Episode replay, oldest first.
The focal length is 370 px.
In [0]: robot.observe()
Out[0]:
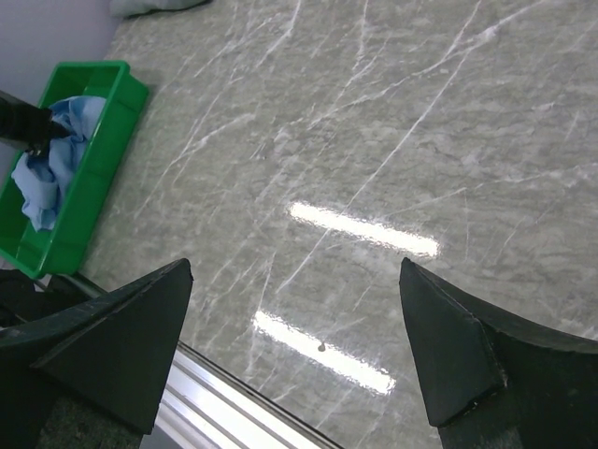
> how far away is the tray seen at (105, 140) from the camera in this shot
0.589 m.
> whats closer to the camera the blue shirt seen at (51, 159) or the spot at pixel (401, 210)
The spot at pixel (401, 210).
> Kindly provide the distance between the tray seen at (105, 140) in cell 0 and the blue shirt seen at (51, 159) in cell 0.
0.090 m.
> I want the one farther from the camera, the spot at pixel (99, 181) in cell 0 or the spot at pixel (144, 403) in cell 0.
The spot at pixel (99, 181) in cell 0.
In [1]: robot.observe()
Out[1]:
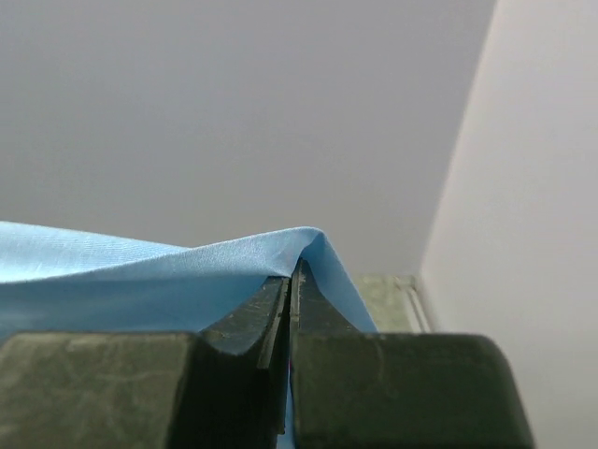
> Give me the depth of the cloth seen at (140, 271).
0.132 m.
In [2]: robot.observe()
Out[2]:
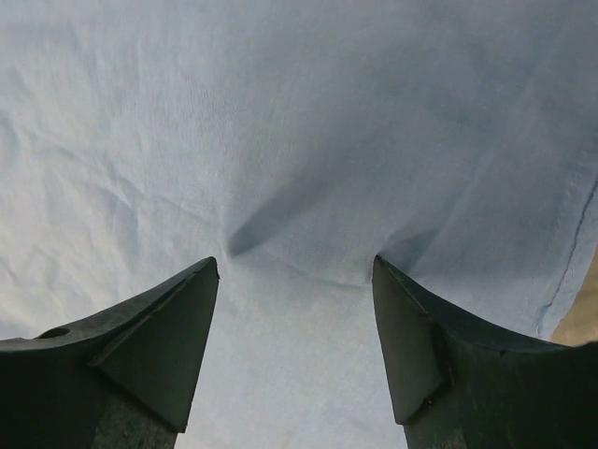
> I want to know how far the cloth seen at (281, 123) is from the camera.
0.129 m.
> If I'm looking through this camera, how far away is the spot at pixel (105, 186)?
0.167 m.
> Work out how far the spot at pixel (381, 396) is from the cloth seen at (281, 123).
0.148 m.
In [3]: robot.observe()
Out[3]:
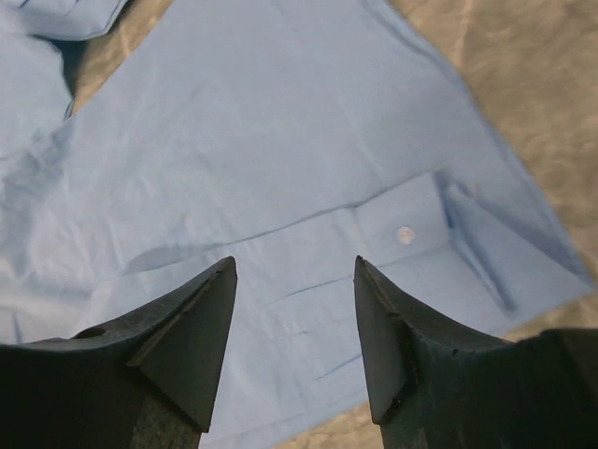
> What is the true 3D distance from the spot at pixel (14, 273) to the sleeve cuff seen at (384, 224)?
0.401 m.
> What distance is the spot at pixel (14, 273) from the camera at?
0.395 m.
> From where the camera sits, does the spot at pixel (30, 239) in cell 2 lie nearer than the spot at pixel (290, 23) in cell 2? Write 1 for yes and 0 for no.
0
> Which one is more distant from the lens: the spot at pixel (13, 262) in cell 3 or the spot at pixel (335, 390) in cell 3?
The spot at pixel (13, 262) in cell 3.
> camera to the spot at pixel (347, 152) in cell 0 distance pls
0.417 m.
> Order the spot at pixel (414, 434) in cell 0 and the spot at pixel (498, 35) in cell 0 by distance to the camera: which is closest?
The spot at pixel (414, 434) in cell 0.
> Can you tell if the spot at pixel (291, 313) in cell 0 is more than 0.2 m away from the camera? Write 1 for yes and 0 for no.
1
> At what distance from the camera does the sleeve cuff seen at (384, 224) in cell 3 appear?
0.262 m.
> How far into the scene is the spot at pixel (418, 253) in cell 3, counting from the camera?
0.255 m.
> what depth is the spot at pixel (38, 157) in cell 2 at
0.170 m.
